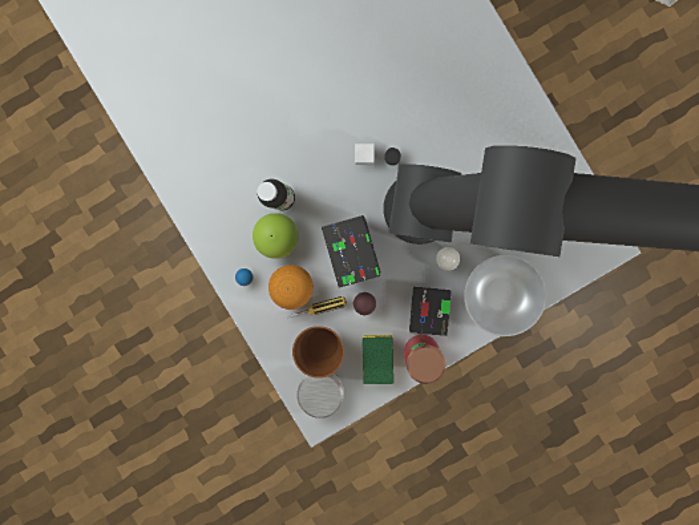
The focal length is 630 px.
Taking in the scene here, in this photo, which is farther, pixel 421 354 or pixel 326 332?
pixel 326 332

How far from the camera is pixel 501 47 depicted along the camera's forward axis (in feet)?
3.73

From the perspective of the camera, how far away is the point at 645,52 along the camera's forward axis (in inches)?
73.61

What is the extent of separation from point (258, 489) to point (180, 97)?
4.296 ft

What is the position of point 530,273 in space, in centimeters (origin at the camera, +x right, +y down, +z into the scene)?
(32.7, 1.9, 112.4)

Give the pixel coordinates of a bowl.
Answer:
(505, 295)

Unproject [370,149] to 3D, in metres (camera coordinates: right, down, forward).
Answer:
(0.037, -0.203, 1.123)

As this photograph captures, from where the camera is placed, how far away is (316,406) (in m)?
1.15

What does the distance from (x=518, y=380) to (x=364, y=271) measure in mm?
1110

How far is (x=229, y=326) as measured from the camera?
1970mm

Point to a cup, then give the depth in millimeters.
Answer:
(318, 351), 1173 millimeters

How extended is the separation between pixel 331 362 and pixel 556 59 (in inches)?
50.04

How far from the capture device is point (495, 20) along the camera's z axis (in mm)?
1135

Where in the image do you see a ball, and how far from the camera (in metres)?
[364, 303], 1.126 metres

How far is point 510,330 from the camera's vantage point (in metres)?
1.13

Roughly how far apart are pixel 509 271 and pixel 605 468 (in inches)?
43.87

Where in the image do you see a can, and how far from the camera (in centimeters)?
(424, 359), 104.5 centimeters

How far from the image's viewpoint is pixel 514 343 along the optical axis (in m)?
1.93

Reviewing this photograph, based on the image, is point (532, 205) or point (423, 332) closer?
point (532, 205)

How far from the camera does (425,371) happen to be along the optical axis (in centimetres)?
104.5
